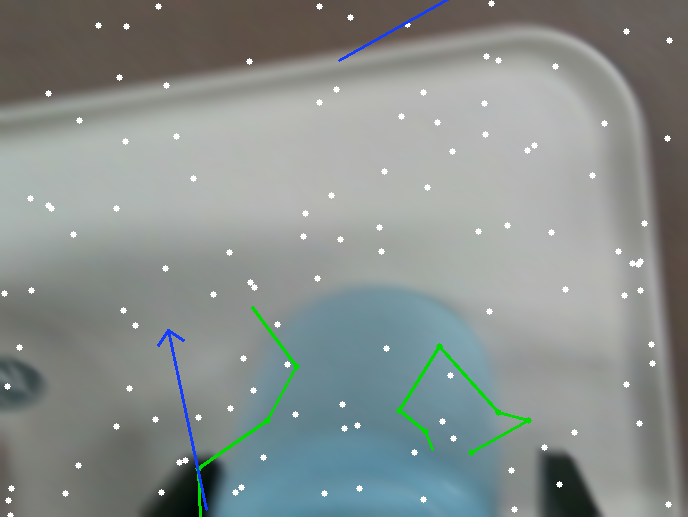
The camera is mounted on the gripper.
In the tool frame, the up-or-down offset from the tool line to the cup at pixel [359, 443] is 2.8 cm up.
